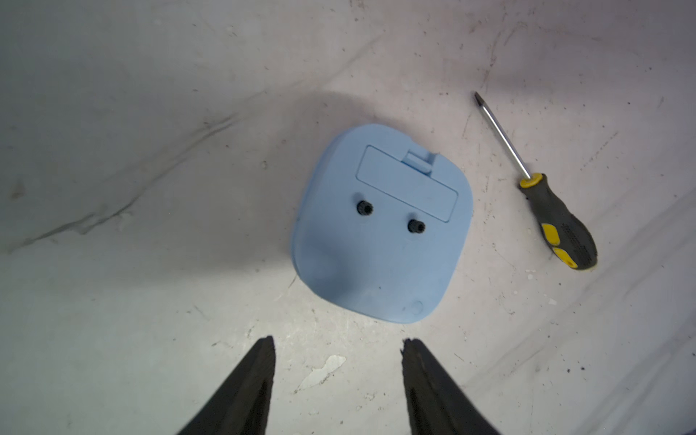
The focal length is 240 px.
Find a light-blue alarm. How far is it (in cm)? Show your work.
Position in the image: (381, 241)
Endpoints: (348, 309), (414, 142)
Apparent span = √((414 - 348)² + (309 - 142)²) = 180 px
Physical span ≈ 8.6 cm
Depth = focal length × physical span / apparent span = 240 × 8.6 / 180 = 11.5 cm
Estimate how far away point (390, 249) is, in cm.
12.6
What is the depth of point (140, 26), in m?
0.124
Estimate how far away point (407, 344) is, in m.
0.091
